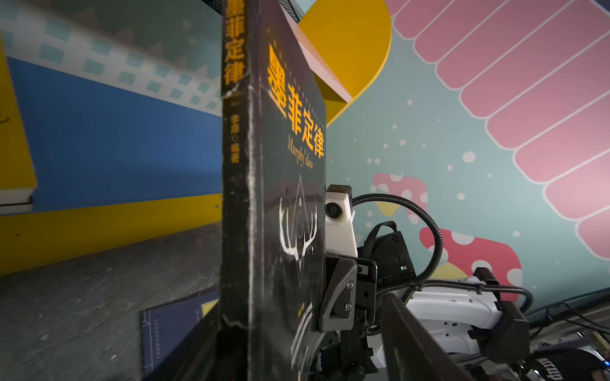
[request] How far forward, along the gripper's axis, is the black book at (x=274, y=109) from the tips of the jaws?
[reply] 0.017 m
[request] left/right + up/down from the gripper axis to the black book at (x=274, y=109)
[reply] left: 0.011 m / up: 0.076 m
